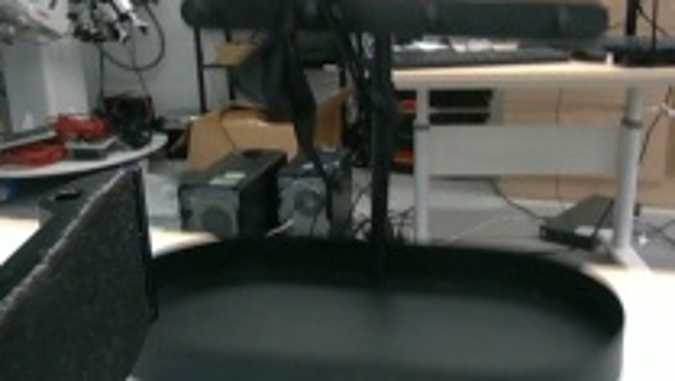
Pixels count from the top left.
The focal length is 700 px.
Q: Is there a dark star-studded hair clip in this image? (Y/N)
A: N
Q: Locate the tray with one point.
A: [385, 330]
